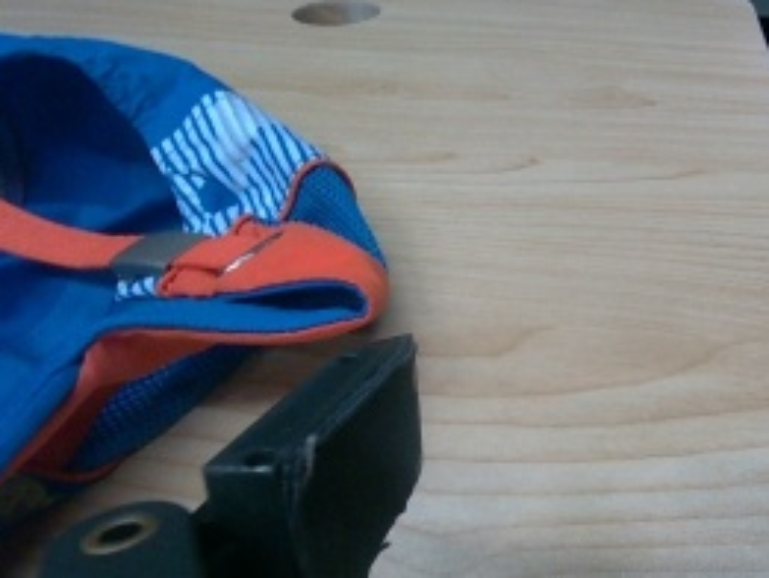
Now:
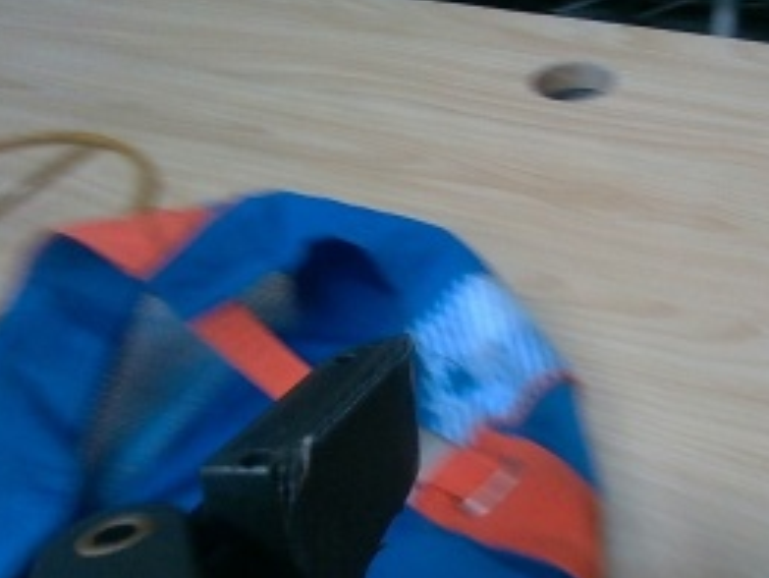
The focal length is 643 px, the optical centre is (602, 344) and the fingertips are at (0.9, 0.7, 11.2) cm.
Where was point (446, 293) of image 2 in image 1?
[186, 114]
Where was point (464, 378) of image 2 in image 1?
[214, 194]
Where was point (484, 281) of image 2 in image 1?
[226, 93]
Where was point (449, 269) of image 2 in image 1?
[187, 96]
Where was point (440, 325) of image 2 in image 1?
[179, 140]
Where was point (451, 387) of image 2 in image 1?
[199, 204]
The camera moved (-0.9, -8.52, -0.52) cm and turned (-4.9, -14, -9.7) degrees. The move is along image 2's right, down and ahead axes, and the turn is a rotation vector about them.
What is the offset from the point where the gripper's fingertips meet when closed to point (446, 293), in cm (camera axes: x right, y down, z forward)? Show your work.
Same point in image 1: (186, 114)
Lens distortion: small
Without the rotation = (186, 114) rotated by (4.9, 14, 9.7) degrees = (414, 29)
Parallax in y = 29 - 293 = -264 px
Pixels from centre = 29 - 344 = -315 px
Depth = (focal length * move down - pixels from centre * move ahead) / parallax = (643 * (-8.52) - (-315) * (-0.52)) / (-264) = (-5478.36 - 163.8) / (-264) = -5642.16 / (-264) = 21.4 cm
Right of the camera = (x - centre x) * depth / focal length = (446 - 602) * 21.4 / 643 = -5.2 cm
Down from the camera = (y - centre y) * depth / focal length = (293 - 344) * 21.4 / 643 = -1.7 cm
From the fingertips = (right, down, depth) - fingertips = (-5.2, -1.7, 21.4) - (0.9, 0.7, 11.2) = (-6.1, -2.4, 10.2) cm
Would the fingertips close on that exact spot? no
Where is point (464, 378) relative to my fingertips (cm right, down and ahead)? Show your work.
Same point in image 1: (214, 194)
Lens distortion: small
Without the rotation = (214, 194) rotated by (4.9, 14, 9.7) degrees = (428, 107)
Parallax in y = 107 - 378 = -271 px
Pixels from centre = 107 - 344 = -237 px
Depth = (focal length * move down - pixels from centre * move ahead) / parallax = (643 * (-8.52) - (-237) * (-0.52)) / (-271) = (-5478.36 - 123.24) / (-271) = -5601.6 / (-271) = 20.7 cm
Right of the camera = (x - centre x) * depth / focal length = (464 - 602) * 20.7 / 643 = -4.4 cm
Down from the camera = (y - centre y) * depth / focal length = (378 - 344) * 20.7 / 643 = 1.1 cm
From the fingertips = (right, down, depth) - fingertips = (-4.4, 1.1, 20.7) - (0.9, 0.7, 11.2) = (-5.3, 0.4, 9.5) cm
Would the fingertips close on that exact spot? no
